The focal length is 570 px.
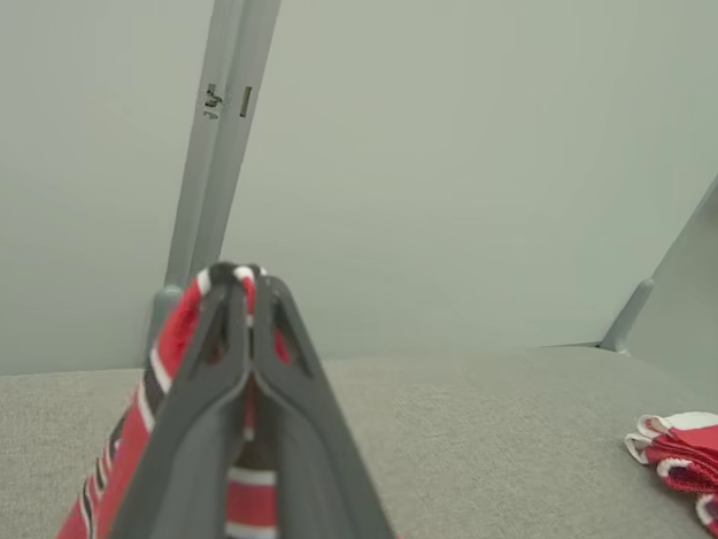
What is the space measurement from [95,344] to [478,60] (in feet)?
1.87

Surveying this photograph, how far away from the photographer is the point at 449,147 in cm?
76.5

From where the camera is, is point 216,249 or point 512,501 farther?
point 216,249

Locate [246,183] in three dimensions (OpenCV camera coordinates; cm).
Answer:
(-12.5, -9.8, 62.1)

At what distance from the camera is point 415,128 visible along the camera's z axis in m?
0.72

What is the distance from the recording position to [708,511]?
0.42 m

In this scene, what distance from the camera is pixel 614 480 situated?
0.43m

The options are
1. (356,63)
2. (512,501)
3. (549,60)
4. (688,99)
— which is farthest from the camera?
(688,99)

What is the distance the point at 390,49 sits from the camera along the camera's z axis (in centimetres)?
64.4

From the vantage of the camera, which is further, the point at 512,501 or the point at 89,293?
the point at 89,293

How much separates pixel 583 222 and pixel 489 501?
716 millimetres

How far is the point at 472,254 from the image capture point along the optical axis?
89.9cm

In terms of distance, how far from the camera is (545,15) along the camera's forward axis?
0.73m

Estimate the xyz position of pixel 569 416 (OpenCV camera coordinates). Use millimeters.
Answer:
(163, 117, 490)

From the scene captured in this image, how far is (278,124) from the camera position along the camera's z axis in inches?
23.98

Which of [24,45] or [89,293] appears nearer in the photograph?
[24,45]

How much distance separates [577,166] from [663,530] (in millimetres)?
614

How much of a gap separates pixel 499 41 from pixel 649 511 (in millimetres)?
530

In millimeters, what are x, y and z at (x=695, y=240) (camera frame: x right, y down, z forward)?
(1287, -113, 2481)

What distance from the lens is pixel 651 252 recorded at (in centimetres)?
114.7

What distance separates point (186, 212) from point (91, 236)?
10.6cm

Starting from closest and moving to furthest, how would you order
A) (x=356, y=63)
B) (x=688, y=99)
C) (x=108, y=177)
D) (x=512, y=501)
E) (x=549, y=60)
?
(x=512, y=501) < (x=108, y=177) < (x=356, y=63) < (x=549, y=60) < (x=688, y=99)

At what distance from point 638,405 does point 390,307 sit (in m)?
0.37
